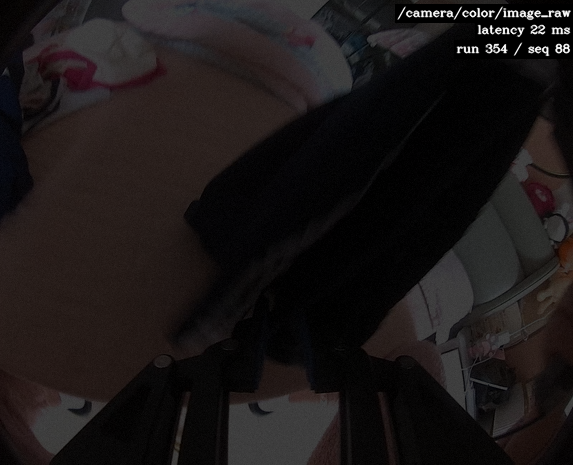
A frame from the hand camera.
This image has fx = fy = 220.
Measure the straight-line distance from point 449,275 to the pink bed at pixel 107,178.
approx. 0.801 metres
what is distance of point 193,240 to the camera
approx. 0.208 metres
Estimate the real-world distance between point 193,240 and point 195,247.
approx. 0.009 metres
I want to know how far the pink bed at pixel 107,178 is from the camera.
approx. 0.174 metres
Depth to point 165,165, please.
approx. 0.232 metres
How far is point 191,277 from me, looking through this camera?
approx. 0.186 metres
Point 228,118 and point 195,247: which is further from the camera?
point 228,118
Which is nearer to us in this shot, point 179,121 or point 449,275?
point 179,121
